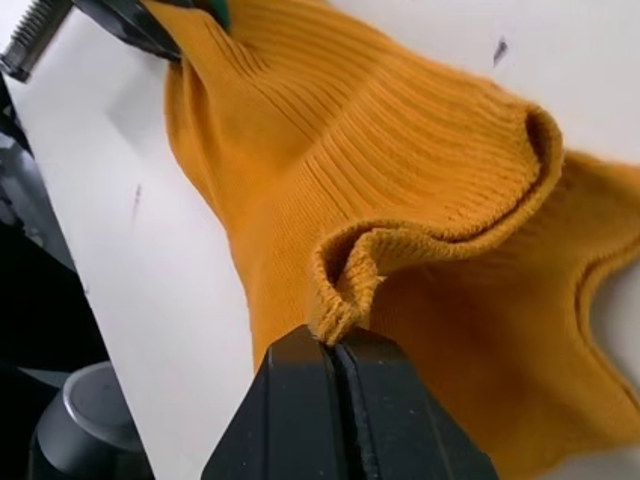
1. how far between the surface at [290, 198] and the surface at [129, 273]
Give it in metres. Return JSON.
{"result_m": 0.095}
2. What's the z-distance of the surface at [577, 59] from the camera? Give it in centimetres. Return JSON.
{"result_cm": 16.0}
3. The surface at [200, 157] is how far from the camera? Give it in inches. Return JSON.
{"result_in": 8.2}
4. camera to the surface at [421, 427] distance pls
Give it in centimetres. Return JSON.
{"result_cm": 6.7}
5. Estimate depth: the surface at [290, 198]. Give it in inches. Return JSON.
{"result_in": 6.8}
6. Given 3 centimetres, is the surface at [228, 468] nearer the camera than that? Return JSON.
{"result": false}
